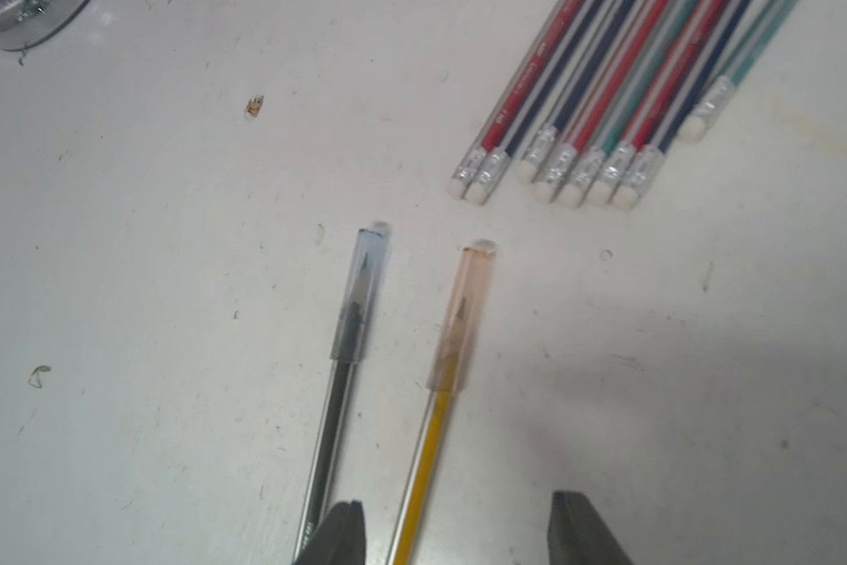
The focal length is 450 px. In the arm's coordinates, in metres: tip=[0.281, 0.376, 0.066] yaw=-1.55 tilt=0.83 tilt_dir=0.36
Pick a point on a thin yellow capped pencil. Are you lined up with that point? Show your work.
Thin yellow capped pencil: pixel (428, 460)
Spot straight below the gripper: (489, 493)
Error right in the image ≈ -0.020 m
Error up in the image ≈ 0.008 m
Image right, in the arm's axes = (cos(yaw), sin(yaw)) = (cos(-1.55), sin(-1.55)) = (0.021, -1.000)
Image up, in the arm's axes = (-sin(yaw), cos(yaw)) = (1.000, 0.021)
Move = error right × image right + error up × image up = -0.020 × (0.021, -1.000) + 0.008 × (1.000, 0.021) = (0.008, 0.020) m
Goal = tip + move = (0.281, 0.376) + (0.008, 0.020) = (0.289, 0.396) m
Length of the move = √(0.008² + 0.020²) = 0.022 m
Lined up (within 0.02 m)? 0.022 ≥ 0.02, so no
